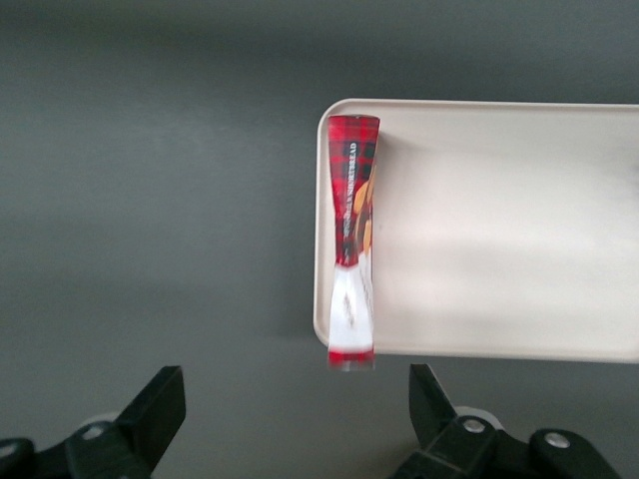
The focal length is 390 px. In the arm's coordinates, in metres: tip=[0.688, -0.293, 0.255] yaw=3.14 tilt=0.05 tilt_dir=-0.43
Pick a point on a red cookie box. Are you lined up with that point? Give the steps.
Red cookie box: pixel (351, 230)
Spot straight below the gripper: (321, 259)
Offset right in the image ≈ 0.029 m
Offset up in the image ≈ 0.042 m
Image right, in the arm's axes = (cos(yaw), sin(yaw)) = (cos(3.14), sin(3.14)) = (-1.000, 0.002)
Image up, in the arm's axes = (-sin(yaw), cos(yaw)) = (-0.002, -1.000)
Move = offset right × image right + offset up × image up = 0.029 × (-1.000, 0.002) + 0.042 × (-0.002, -1.000) = (-0.029, -0.042) m
Goal = tip + move = (0.688, -0.293) + (-0.029, -0.042) = (0.659, -0.335) m
Length of the move = √((-0.029)² + (-0.042)²) = 0.051 m
Lined up (within 0.02 m)? 0.051 ≥ 0.02, so no
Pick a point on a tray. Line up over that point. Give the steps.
Tray: pixel (499, 230)
Spot straight below the gripper: (321, 259)
Offset right in the image ≈ 0.185 m
Offset up in the image ≈ 0.030 m
Image right, in the arm's axes = (cos(yaw), sin(yaw)) = (cos(3.14), sin(3.14)) = (-1.000, 0.002)
Image up, in the arm's axes = (-sin(yaw), cos(yaw)) = (-0.002, -1.000)
Move = offset right × image right + offset up × image up = 0.185 × (-1.000, 0.002) + 0.030 × (-0.002, -1.000) = (-0.185, -0.030) m
Goal = tip + move = (0.688, -0.293) + (-0.185, -0.030) = (0.503, -0.323) m
Length of the move = √((-0.185)² + (-0.030)²) = 0.187 m
Already lined up (within 0.02 m)? 0.187 ≥ 0.02, so no
